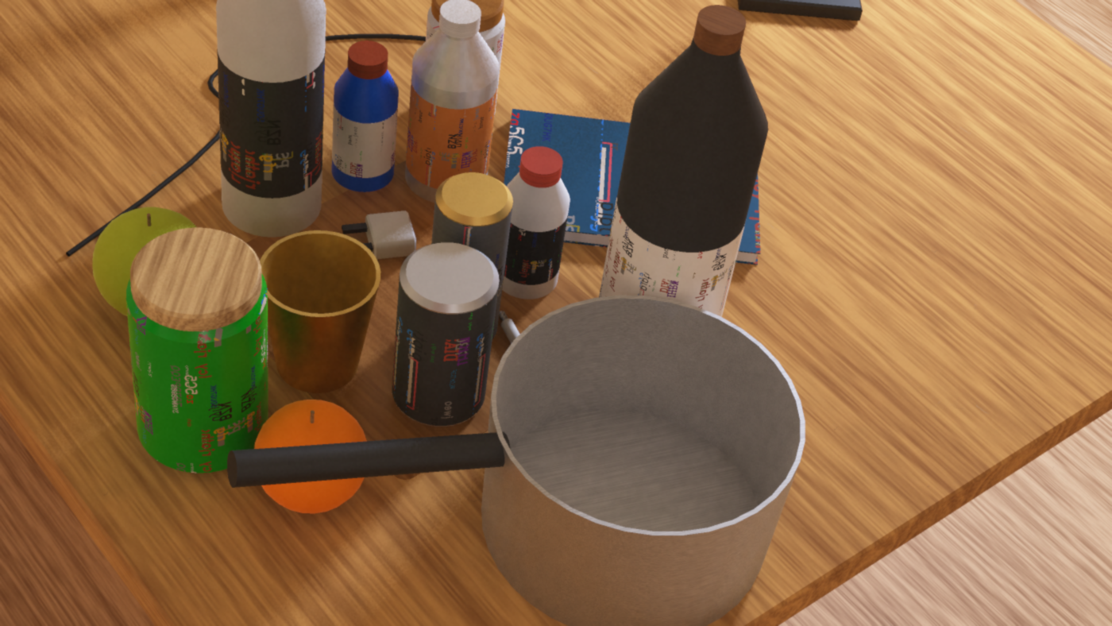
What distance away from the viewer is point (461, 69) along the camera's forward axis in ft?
4.432

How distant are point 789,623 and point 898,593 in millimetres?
137

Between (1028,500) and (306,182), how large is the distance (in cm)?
112.9

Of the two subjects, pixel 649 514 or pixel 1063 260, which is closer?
pixel 649 514

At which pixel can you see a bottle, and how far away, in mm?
(364, 120), 1383 mm

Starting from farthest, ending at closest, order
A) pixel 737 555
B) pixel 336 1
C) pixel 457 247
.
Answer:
1. pixel 336 1
2. pixel 457 247
3. pixel 737 555

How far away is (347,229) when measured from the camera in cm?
138.7

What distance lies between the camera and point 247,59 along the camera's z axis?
50.01 inches

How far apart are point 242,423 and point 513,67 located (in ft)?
1.607

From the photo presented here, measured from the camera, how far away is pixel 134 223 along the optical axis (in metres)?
1.277

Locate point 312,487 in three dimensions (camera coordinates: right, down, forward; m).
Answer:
(-0.156, 0.111, 1.170)

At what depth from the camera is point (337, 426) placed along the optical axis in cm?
118.1

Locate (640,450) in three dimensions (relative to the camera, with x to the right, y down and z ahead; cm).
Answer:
(5.9, 9.6, 127.7)

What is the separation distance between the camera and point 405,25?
158.9cm

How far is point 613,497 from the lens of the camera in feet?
4.086

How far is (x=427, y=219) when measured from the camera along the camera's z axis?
1.421 meters

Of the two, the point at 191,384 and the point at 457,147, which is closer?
the point at 191,384

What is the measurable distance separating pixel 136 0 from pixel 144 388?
20.26 inches
